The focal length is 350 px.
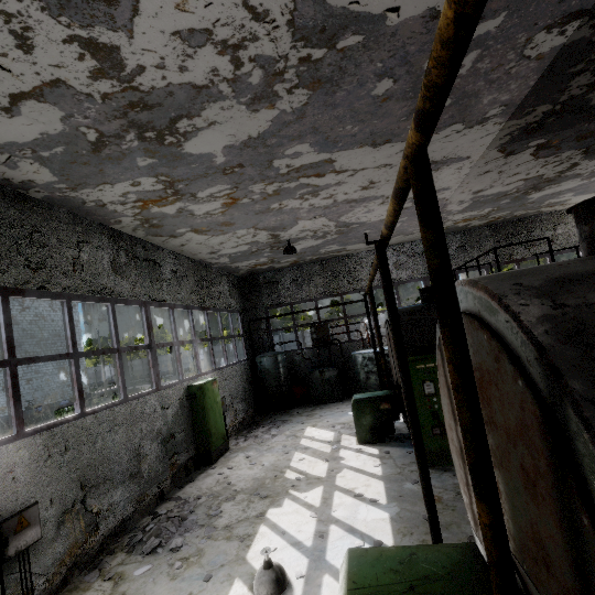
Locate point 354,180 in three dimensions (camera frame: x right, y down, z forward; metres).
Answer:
(1.34, -2.81, 8.68)

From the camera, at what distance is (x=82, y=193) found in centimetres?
676

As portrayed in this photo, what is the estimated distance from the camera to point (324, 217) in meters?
11.1

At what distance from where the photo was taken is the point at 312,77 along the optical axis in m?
4.93

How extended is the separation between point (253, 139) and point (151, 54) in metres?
2.27

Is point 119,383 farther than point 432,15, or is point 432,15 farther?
point 119,383

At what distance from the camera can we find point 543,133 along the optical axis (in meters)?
8.16

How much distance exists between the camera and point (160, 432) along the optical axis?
8.95 metres

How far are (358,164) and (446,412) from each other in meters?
5.60

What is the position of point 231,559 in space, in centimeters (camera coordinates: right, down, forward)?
(-110, 438, 567)

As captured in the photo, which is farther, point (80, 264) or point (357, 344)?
point (357, 344)

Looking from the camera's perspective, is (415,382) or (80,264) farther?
(415,382)

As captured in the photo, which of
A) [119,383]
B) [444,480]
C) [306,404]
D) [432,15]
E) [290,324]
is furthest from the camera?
[290,324]

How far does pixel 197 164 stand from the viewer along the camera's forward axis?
657 centimetres

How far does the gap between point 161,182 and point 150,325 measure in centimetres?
424

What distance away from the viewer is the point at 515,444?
2.35 m

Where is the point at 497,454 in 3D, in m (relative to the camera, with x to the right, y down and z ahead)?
(1.53, 1.21, 2.73)

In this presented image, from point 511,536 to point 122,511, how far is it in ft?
24.3

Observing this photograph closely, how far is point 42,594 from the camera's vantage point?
16.8 feet

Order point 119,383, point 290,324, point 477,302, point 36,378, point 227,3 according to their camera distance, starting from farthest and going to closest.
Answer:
point 290,324 → point 36,378 → point 119,383 → point 227,3 → point 477,302

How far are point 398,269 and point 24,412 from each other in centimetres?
2781

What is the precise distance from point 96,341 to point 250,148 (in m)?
62.2

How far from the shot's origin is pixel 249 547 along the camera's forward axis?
595 cm
